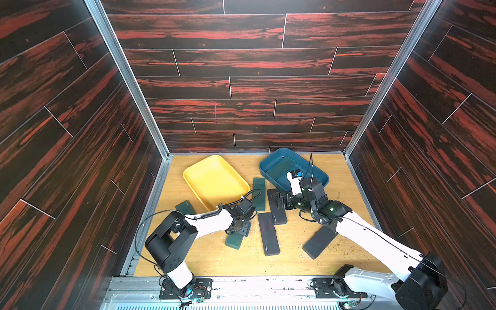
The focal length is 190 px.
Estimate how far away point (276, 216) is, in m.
0.922
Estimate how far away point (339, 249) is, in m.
0.854
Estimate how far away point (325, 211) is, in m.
0.563
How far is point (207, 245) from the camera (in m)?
0.856
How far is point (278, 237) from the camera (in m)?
0.885
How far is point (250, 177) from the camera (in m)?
1.103
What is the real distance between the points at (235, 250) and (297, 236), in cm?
29.5
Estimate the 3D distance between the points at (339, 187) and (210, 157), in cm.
75.8
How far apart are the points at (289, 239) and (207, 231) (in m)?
0.479
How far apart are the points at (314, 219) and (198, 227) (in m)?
0.346
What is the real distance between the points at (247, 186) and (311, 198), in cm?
43.3
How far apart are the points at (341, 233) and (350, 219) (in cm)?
5.1
